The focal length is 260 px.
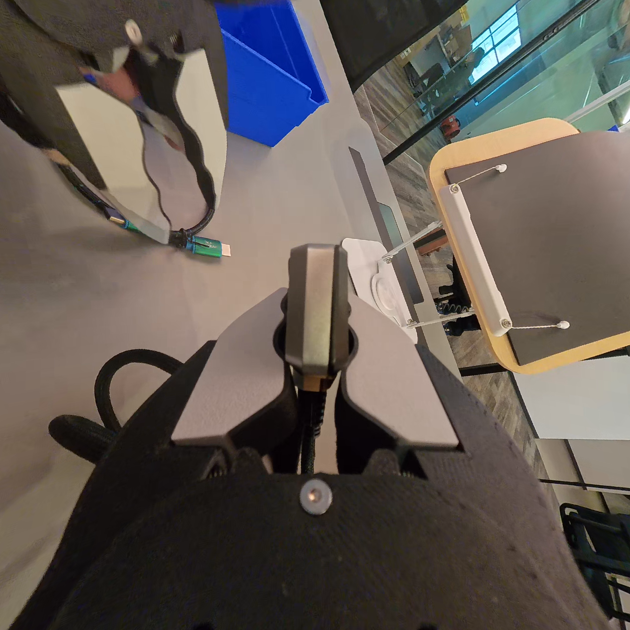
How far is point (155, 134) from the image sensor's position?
266mm

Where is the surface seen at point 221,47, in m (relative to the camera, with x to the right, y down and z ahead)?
(-0.050, -0.144, 0.142)

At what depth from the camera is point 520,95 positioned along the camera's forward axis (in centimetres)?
424.2

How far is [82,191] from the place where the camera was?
0.662ft

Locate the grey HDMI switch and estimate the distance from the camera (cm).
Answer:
(313, 306), 7.4 cm

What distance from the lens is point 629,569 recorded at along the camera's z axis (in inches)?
60.49

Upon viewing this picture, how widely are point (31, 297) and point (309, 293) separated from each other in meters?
0.205

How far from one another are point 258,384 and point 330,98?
0.748m

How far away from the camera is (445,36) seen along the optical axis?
4.510m

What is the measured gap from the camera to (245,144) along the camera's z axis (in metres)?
0.358

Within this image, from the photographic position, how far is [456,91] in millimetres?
4575

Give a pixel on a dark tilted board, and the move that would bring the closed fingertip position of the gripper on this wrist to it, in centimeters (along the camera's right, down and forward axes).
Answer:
[545,238], offset (31.9, -9.5, 22.2)

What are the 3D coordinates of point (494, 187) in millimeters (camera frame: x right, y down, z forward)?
(254, -180, 373)

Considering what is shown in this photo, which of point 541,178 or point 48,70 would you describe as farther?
point 541,178

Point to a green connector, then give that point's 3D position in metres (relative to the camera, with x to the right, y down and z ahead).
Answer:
(208, 247), at (-0.104, -0.066, 0.257)

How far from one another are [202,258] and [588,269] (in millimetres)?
497

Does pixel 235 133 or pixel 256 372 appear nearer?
pixel 256 372

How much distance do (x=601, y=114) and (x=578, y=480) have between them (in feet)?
17.942

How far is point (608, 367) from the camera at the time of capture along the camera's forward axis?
10.708 ft

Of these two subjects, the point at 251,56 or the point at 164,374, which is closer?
the point at 164,374
